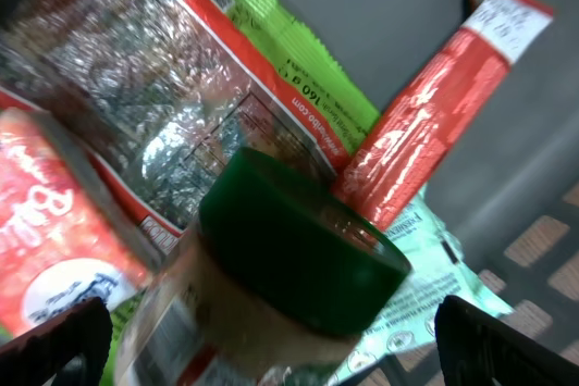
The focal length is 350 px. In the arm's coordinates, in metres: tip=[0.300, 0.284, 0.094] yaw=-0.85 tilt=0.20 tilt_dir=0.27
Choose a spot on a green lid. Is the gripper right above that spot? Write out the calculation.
Green lid: pixel (297, 248)
Spot straight below the gripper: (271, 315)
Offset right in the image: about 0.006 m
Offset up in the image: about 0.023 m
Image right, in the arm's axes = (cos(yaw), sin(yaw)) = (cos(-0.85), sin(-0.85)) = (0.660, -0.751)
Image up, in the arm's axes = (-sin(yaw), cos(yaw)) = (0.751, 0.660)
Move = offset right * image right + offset up * image up = 0.006 * (0.660, -0.751) + 0.023 * (0.751, 0.660) = (0.021, 0.011) m
New position = tip + move = (0.300, 0.284) + (0.021, 0.011) = (0.321, 0.295) m
Length of the move = sqrt(0.021^2 + 0.011^2) = 0.024 m
Lined up (within 0.02 m)? 0.024 >= 0.02, so no
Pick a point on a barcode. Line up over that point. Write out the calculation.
Barcode: pixel (173, 343)
Spot straight below the gripper: (271, 315)
Offset right in the image: about -0.025 m
Offset up in the image: about -0.004 m
Image right, in the arm's axes = (cos(yaw), sin(yaw)) = (cos(-0.85), sin(-0.85)) = (0.660, -0.751)
Image up, in the arm's axes = (-sin(yaw), cos(yaw)) = (0.751, 0.660)
Move = offset right * image right + offset up * image up = -0.025 * (0.660, -0.751) + (-0.004) * (0.751, 0.660) = (-0.020, 0.016) m
New position = tip + move = (0.300, 0.284) + (-0.020, 0.016) = (0.280, 0.300) m
Length of the move = sqrt((-0.020)^2 + 0.016^2) = 0.026 m
Lined up to begin with (within 0.02 m)? 0.026 >= 0.02, so no
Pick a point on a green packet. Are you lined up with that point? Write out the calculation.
Green packet: pixel (280, 36)
Spot straight below the gripper: (271, 315)
Offset right in the image: about 0.008 m
Offset up in the image: about 0.079 m
Image right, in the arm's axes = (cos(yaw), sin(yaw)) = (cos(-0.85), sin(-0.85)) = (0.660, -0.751)
Image up, in the arm's axes = (-sin(yaw), cos(yaw)) = (0.751, 0.660)
Move = offset right * image right + offset up * image up = 0.008 * (0.660, -0.751) + 0.079 * (0.751, 0.660) = (0.065, 0.046) m
New position = tip + move = (0.300, 0.284) + (0.065, 0.046) = (0.365, 0.330) m
Length of the move = sqrt(0.065^2 + 0.046^2) = 0.080 m
Lined up (within 0.02 m)? 0.080 >= 0.02, so no
